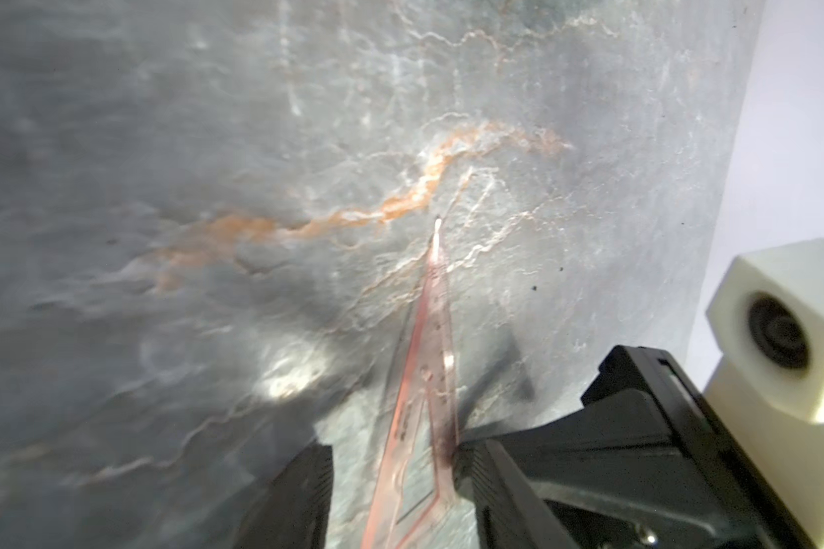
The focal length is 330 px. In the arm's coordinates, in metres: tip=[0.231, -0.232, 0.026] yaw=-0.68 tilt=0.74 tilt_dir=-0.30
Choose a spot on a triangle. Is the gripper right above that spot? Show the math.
Triangle: at (422, 391)
Where the gripper would land: (363, 432)
Error right in the image ≈ 0.026 m
Error up in the image ≈ 0.004 m
Image right, in the arm's axes = (cos(yaw), sin(yaw)) = (cos(-0.68), sin(-0.68)) = (0.778, -0.629)
Image up, in the arm's axes = (-sin(yaw), cos(yaw)) = (0.629, 0.778)
Move = error right · image right + error up · image up = 0.026 · (0.778, -0.629) + 0.004 · (0.629, 0.778) = (0.023, -0.013) m
Target = tip + move = (0.231, -0.232) + (0.023, -0.013) = (0.254, -0.245) m
Length of the move = √(0.023² + (-0.013)²) = 0.026 m
Lined up (within 0.02 m)? 0.026 ≥ 0.02, so no
